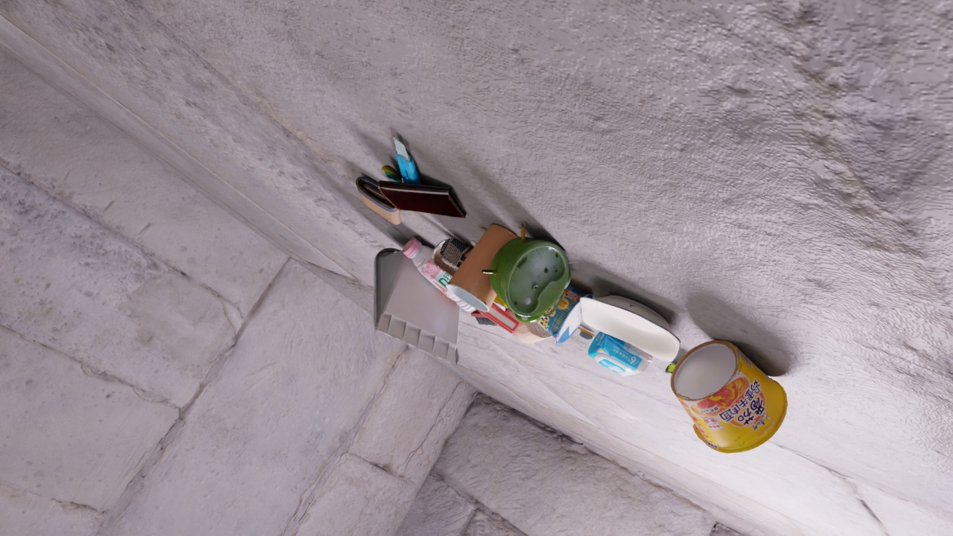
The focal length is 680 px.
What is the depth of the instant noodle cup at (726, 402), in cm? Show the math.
Edge pixels: (689, 349), (764, 442)
True size ~ 17.1 cm
Size in the image = sqrt((764 - 689)**2 + (442 - 349)**2) = 119 px
Depth = focal length * true size / size in the image = 680 * 17.1 / 119 = 97.7 cm
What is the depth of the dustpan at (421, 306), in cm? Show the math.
Edge pixels: (381, 250), (455, 364)
True size ~ 30.1 cm
Size in the image = sqrt((455 - 381)**2 + (364 - 250)**2) = 136 px
Depth = focal length * true size / size in the image = 680 * 30.1 / 136 = 150.5 cm
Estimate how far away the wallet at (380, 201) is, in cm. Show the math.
Edge pixels: (359, 177), (396, 225)
True size ~ 11.3 cm
Size in the image = sqrt((396 - 359)**2 + (225 - 177)**2) = 61 px
Depth = focal length * true size / size in the image = 680 * 11.3 / 61 = 126.0 cm
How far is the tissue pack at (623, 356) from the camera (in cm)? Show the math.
Edge pixels: (591, 341), (645, 369)
True size ~ 10.9 cm
Size in the image = sqrt((645 - 591)**2 + (369 - 341)**2) = 61 px
Depth = focal length * true size / size in the image = 680 * 10.9 / 61 = 121.5 cm
